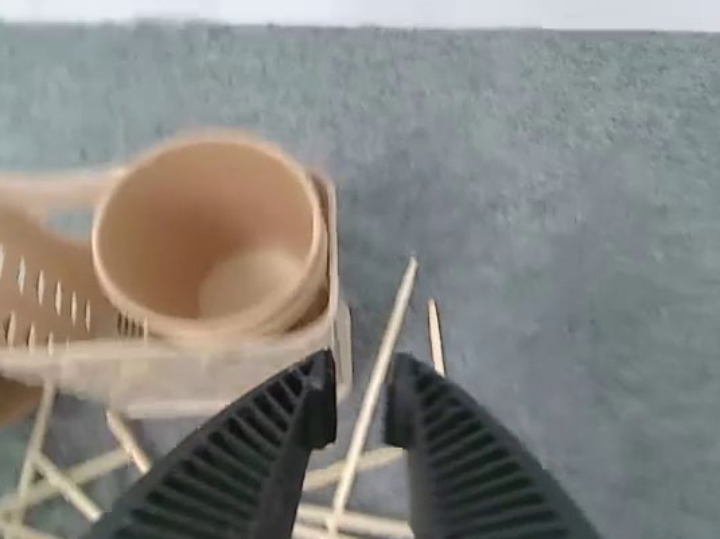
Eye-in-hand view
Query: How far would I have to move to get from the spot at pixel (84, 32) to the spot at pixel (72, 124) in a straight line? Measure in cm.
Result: 8.6
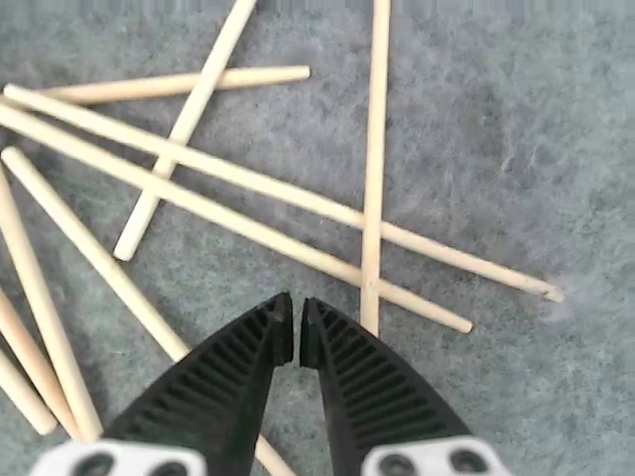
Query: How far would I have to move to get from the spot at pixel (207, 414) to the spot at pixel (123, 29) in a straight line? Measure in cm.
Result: 12.8
